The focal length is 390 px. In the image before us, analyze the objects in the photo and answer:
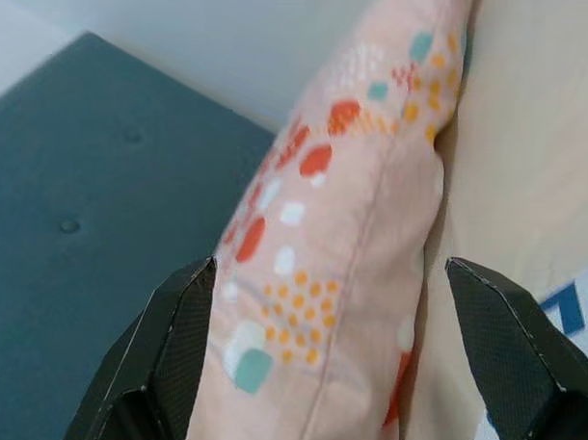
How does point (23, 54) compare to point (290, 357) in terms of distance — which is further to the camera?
point (23, 54)

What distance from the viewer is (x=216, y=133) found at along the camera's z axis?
2.932 feet

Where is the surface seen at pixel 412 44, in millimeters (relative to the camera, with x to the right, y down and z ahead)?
(110, -163, 362)

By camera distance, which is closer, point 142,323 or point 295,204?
point 142,323

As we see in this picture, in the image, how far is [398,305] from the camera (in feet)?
0.841

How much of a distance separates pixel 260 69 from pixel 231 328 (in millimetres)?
742

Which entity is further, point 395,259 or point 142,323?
point 395,259

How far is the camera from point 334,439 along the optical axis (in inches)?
8.11

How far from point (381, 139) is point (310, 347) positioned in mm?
170

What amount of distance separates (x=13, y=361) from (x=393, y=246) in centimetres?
48.4

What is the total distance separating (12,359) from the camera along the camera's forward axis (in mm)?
481

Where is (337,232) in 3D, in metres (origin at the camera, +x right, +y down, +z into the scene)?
(0.029, 0.008, 0.263)

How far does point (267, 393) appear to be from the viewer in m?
0.209

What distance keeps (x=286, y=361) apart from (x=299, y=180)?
5.55 inches

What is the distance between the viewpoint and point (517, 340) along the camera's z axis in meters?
0.078

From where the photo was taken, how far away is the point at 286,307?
0.788 feet

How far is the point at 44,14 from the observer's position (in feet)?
2.856

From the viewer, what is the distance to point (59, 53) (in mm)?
869

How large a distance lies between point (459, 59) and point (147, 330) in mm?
390

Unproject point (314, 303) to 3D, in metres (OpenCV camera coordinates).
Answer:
(0.013, 0.051, 0.239)

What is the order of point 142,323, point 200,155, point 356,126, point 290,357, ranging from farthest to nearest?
1. point 200,155
2. point 356,126
3. point 290,357
4. point 142,323

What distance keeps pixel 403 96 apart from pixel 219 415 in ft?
0.919

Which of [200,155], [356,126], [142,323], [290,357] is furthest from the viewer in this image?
[200,155]
